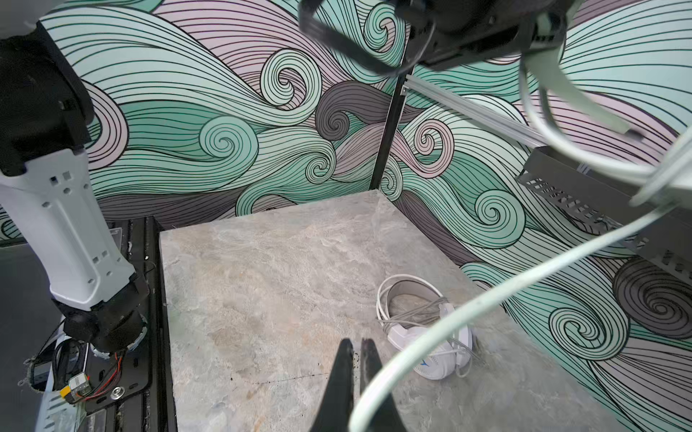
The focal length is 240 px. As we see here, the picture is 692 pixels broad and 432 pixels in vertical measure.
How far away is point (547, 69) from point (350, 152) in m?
0.742

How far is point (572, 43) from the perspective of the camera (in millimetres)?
477

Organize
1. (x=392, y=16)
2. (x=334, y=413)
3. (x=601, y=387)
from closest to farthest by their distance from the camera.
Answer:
(x=334, y=413), (x=601, y=387), (x=392, y=16)

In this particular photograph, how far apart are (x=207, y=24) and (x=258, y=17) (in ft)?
0.341

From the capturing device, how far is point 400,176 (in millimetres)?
919

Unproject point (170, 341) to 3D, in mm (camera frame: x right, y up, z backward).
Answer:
(-333, -216, -435)

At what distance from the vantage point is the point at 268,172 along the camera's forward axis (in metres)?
0.749

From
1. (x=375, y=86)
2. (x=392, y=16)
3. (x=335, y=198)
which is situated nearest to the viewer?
(x=392, y=16)

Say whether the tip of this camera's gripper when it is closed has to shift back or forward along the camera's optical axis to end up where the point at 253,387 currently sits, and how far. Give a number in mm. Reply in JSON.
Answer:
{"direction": "forward", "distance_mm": 316}

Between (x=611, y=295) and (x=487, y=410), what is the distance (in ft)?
1.106

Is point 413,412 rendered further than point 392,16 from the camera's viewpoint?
No

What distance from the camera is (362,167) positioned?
95.5 centimetres

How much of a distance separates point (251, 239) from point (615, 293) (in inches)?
32.45

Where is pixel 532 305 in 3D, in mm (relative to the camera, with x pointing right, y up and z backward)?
(448, -221, -620)

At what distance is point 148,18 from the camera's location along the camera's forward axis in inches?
17.42

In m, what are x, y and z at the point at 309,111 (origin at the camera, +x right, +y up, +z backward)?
(-0.136, 0.277, -0.713)

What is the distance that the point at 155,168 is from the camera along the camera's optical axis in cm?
58.0

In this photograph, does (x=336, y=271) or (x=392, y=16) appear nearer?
(x=336, y=271)

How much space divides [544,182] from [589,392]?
48.1 centimetres

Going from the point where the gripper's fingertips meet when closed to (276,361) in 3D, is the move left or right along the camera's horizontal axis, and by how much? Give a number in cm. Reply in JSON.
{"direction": "left", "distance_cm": 14.4}

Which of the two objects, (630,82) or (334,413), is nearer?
(334,413)

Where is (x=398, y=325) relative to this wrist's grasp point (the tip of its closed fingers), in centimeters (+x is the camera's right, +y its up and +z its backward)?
(8.6, -16.4, -39.7)

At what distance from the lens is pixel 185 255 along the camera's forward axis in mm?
573

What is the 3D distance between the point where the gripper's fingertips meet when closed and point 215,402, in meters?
0.432

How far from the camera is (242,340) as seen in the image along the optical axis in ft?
1.512

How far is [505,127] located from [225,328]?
72.6cm

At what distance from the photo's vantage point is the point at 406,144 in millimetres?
869
